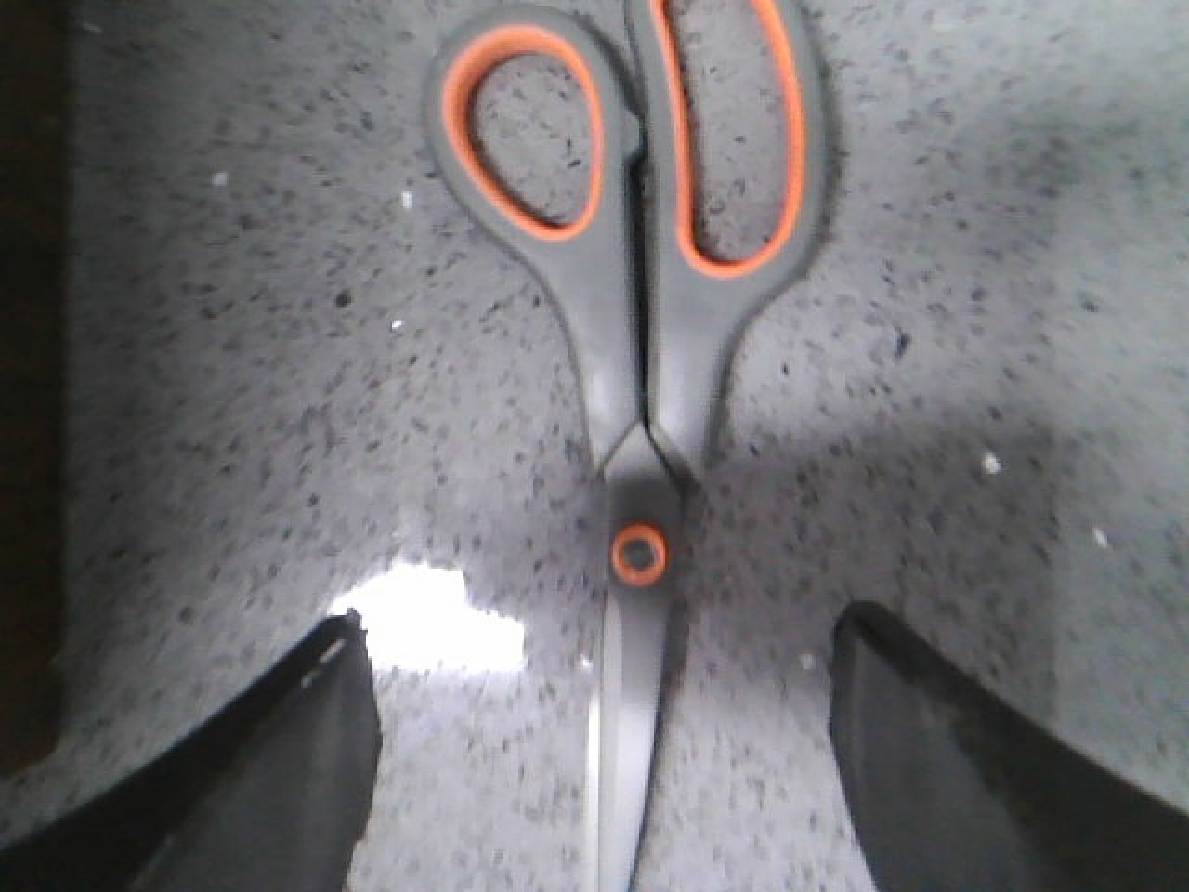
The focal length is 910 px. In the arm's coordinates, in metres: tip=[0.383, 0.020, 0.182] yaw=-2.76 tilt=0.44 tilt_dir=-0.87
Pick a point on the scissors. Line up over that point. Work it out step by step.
Scissors: pixel (654, 333)
Going straight down, the gripper lands at: (650, 607)
Gap right in the image ~ 0.003 m
Gap up in the image ~ 0.053 m
Image right, in the arm's axes = (cos(yaw), sin(yaw)) = (cos(-2.76), sin(-2.76)) = (-0.928, -0.372)
Image up, in the arm's axes = (-sin(yaw), cos(yaw)) = (0.372, -0.928)
Move = gap right * image right + gap up * image up = 0.003 * (-0.928, -0.372) + 0.053 * (0.372, -0.928) = (0.017, -0.050) m
New position = tip + move = (0.383, 0.020) + (0.017, -0.050) = (0.400, -0.030) m
Length of the move = sqrt(0.017**2 + (-0.050)**2) = 0.053 m
Lined up before moving (within 0.02 m)? 0.053 >= 0.02, so no
